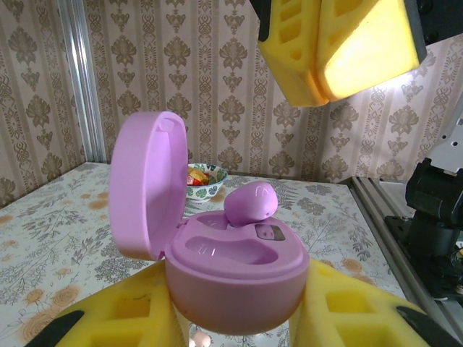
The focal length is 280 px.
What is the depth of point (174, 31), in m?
0.68
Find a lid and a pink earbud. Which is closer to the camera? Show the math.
Lid: pixel (132, 213), depth: about 6.0 cm
Pink earbud: pixel (253, 202), depth: about 9.5 cm
Compare the depths: 6.0 < 9.5
Answer: lid
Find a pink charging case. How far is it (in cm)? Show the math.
Location: (236, 278)
Endpoints: (114, 149), (285, 320)
Apparent size = sqrt((285 - 114)^2 + (320 - 149)^2) = 242 px
Physical size: about 5.6 cm
Distance = focal length * physical size / apparent size = 280 * 5.6 / 242 = 6.5 cm
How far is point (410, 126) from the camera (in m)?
0.68
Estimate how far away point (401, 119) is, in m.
0.68
